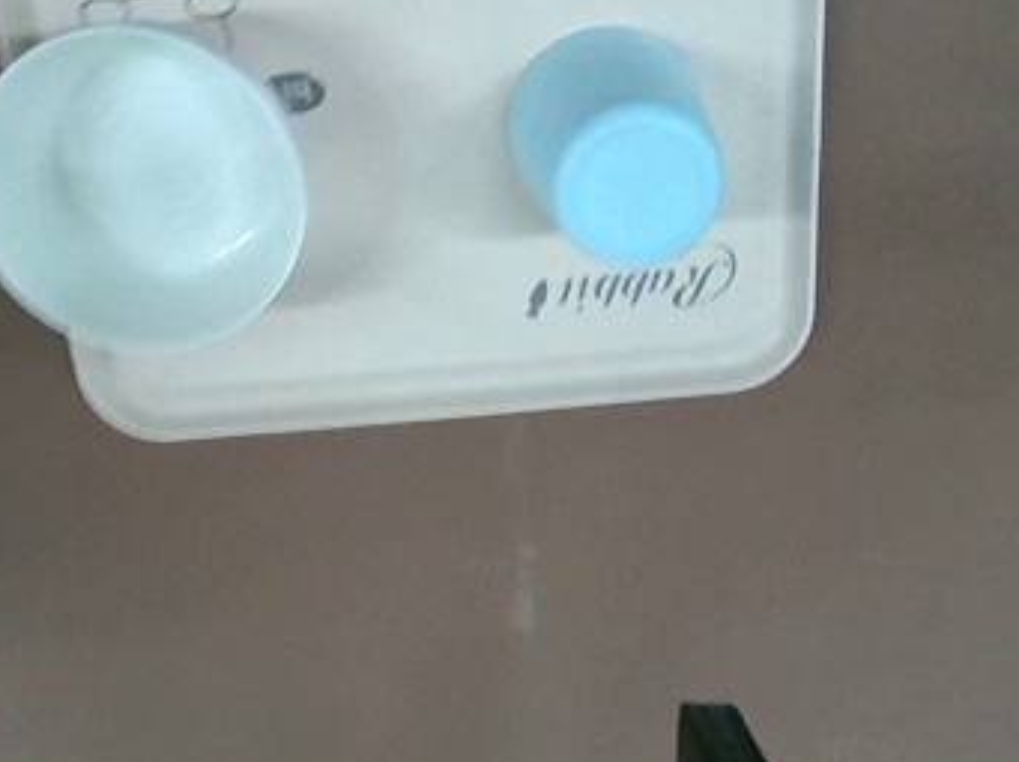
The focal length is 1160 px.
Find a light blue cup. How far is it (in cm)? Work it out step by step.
Location: (614, 135)
Endpoints: (527, 178), (706, 118)
Apparent size = sqrt((706 - 527)**2 + (178 - 118)**2) = 189 px
Physical size ~ 6.3 cm
Depth = focal length * physical size / apparent size = 1160 * 6.3 / 189 = 38.7 cm
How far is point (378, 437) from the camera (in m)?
0.508
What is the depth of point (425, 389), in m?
0.497
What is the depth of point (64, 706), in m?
0.568
